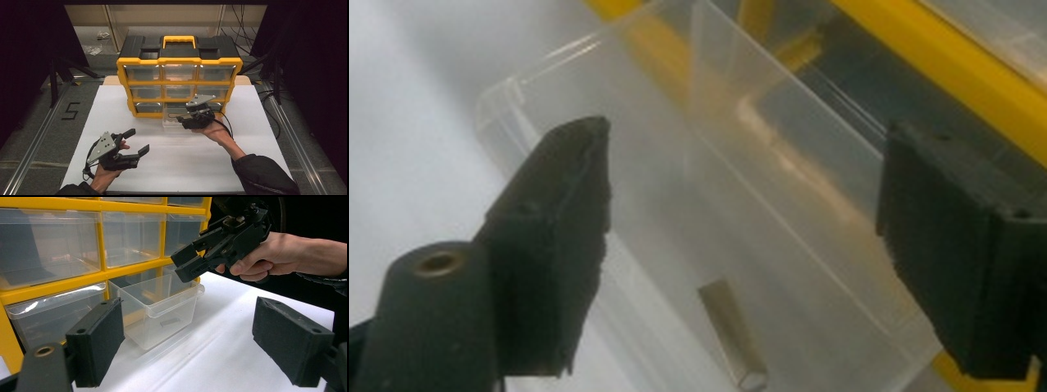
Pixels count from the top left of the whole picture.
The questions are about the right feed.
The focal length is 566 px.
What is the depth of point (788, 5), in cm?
19.9
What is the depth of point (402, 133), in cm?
25.7
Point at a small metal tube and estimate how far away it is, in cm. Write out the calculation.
Position in the image: (732, 336)
Opposite edges: (711, 283), (757, 390)
Size in the image = √((757 − 711)² + (390 − 283)²) = 116 px
Physical size ≈ 4.2 cm
Distance = focal length × physical size / size in the image = 566 × 4.2 / 116 = 20.5 cm
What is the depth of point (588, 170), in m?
0.09
